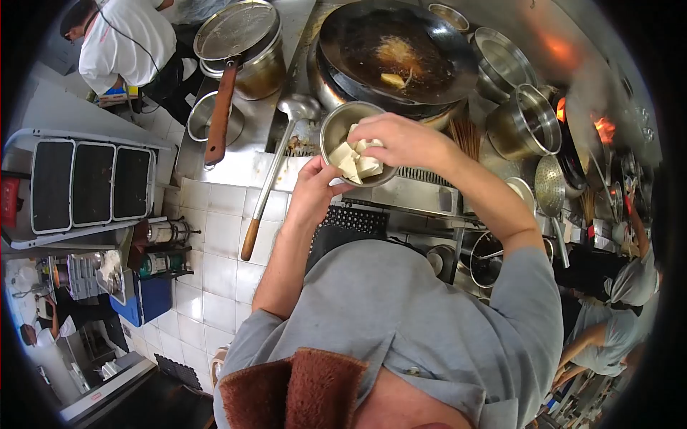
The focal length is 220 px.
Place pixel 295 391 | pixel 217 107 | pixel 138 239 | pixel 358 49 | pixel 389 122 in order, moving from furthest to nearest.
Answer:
pixel 138 239, pixel 358 49, pixel 217 107, pixel 389 122, pixel 295 391

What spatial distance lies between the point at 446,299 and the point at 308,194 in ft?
0.816

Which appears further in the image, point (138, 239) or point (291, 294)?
point (138, 239)

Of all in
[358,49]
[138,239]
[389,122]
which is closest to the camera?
[389,122]

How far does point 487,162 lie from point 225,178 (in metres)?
0.828

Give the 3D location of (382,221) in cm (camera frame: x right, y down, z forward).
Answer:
(29.7, 3.0, 131.9)

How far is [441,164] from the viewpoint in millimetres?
264

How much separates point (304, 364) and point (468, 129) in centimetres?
69.1

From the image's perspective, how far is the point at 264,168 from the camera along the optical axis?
0.557 metres

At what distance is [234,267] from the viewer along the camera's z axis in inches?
52.58

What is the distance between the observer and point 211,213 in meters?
1.320

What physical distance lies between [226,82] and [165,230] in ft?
3.670

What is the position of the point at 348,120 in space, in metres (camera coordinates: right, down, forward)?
(0.028, -0.186, 0.394)

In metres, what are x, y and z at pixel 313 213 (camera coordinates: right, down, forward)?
(-0.031, -0.005, 0.344)

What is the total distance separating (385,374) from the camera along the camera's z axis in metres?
0.157

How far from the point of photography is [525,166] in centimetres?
56.9

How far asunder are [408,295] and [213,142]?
36.6 cm

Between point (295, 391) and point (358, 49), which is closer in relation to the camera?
point (295, 391)

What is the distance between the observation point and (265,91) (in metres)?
0.543

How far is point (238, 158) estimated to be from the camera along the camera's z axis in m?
0.564

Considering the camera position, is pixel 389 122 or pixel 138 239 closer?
pixel 389 122

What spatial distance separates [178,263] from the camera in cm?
119.5

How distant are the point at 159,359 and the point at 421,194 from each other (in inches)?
95.95
